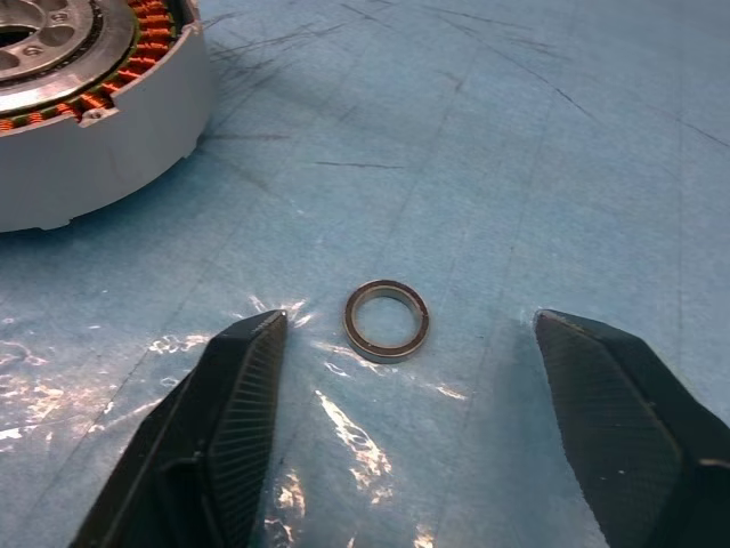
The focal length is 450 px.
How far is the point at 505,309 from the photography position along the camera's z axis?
0.121 metres

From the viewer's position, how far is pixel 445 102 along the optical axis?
0.529 ft

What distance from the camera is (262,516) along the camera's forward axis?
0.089m

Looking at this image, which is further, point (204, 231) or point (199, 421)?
point (204, 231)

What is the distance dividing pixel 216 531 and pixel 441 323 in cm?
7.1

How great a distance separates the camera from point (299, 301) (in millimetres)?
114

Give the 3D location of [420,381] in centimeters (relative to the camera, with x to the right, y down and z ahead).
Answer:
(1.5, 2.5, 10.7)

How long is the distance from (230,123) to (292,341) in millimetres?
75

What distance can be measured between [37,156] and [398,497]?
102mm

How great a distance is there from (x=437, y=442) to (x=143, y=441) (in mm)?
63

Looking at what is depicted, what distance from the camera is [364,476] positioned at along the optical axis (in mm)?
95

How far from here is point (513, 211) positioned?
14.0 cm

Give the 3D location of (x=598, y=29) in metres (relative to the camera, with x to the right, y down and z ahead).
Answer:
(0.111, -0.114, 0.206)

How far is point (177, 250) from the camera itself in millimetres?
116

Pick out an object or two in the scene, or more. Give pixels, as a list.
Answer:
- small ring (388, 320)

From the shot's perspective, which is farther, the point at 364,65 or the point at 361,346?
the point at 364,65

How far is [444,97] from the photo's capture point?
0.534 ft
